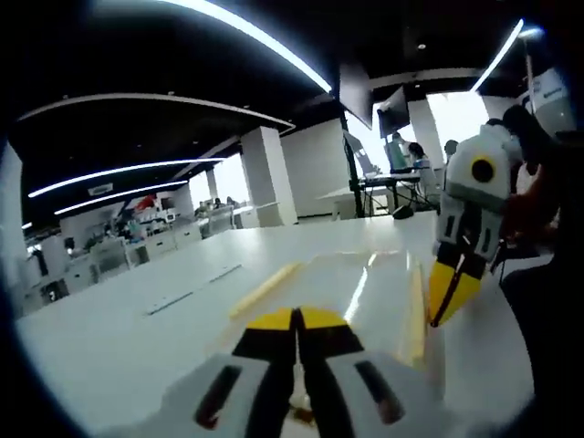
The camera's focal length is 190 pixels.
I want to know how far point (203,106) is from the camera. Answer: 2.788 m
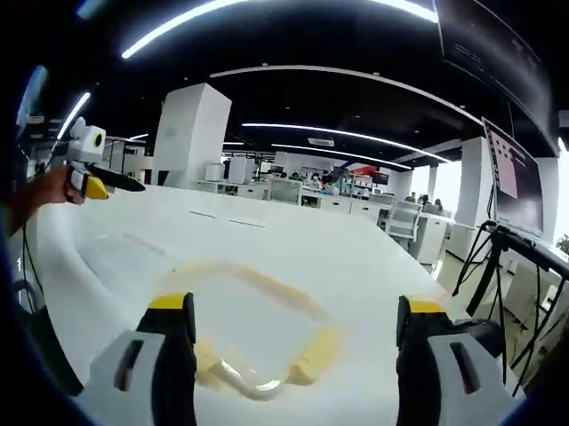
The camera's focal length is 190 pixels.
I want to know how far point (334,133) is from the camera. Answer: 4.953 m
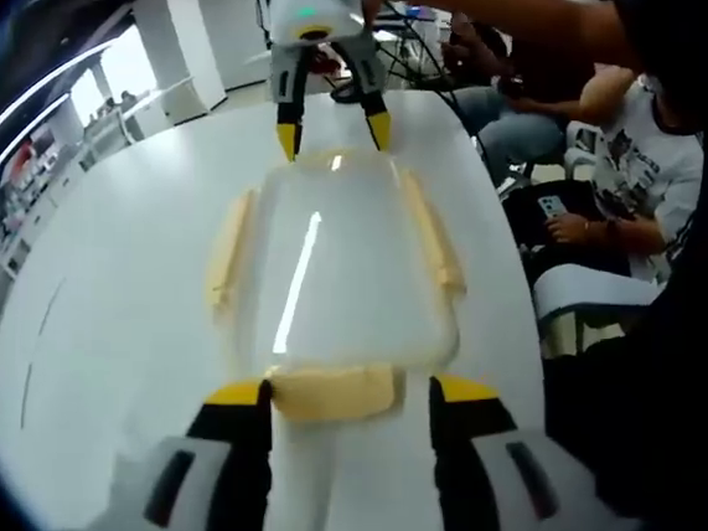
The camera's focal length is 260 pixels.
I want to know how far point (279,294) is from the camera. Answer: 0.167 m
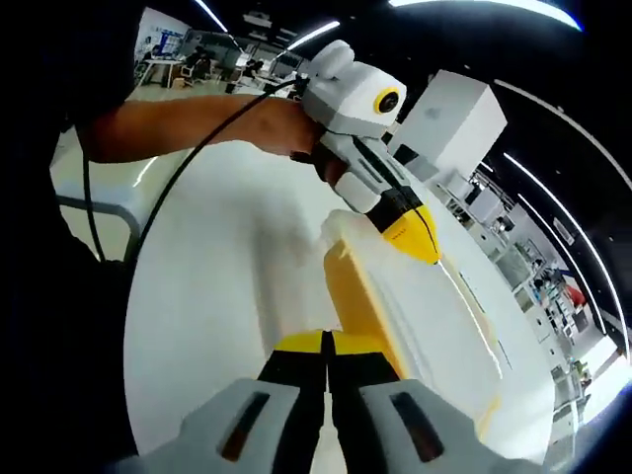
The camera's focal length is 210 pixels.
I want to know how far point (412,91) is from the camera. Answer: 3.114 m
